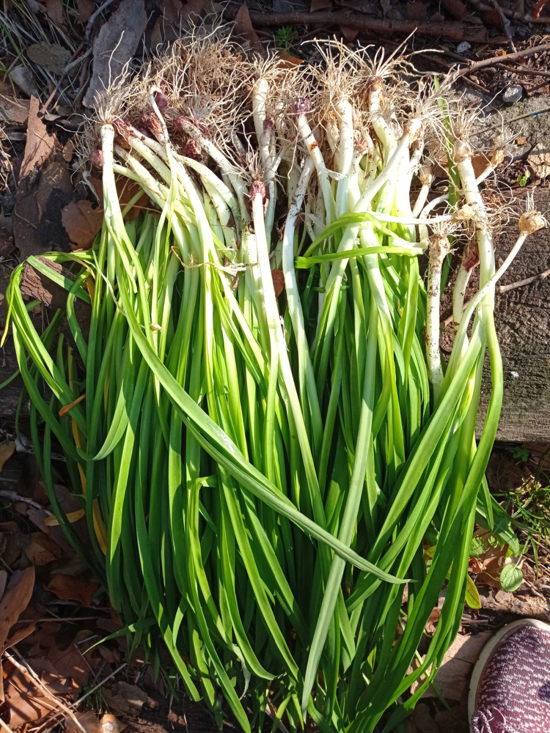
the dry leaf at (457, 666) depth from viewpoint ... 38.4 cm
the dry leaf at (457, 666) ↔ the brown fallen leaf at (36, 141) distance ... 46.7 cm
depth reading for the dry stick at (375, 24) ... 37.8 cm
